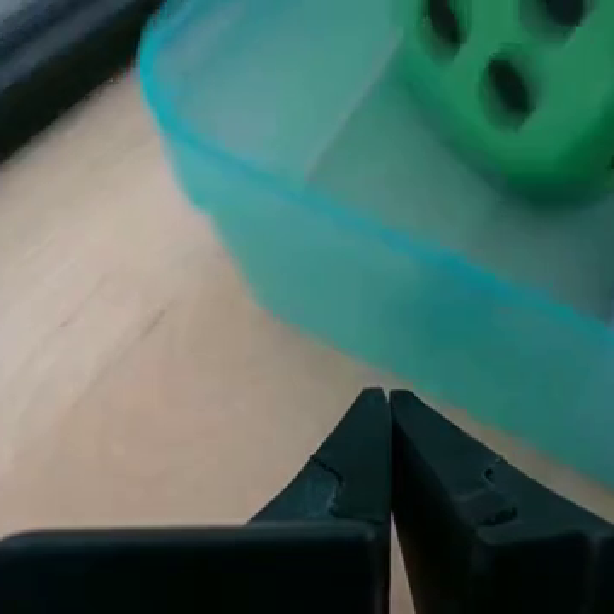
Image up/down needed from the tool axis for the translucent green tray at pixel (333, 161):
Up.
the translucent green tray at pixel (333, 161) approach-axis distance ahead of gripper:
0.06 m.
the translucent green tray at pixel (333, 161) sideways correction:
Left 0.01 m.
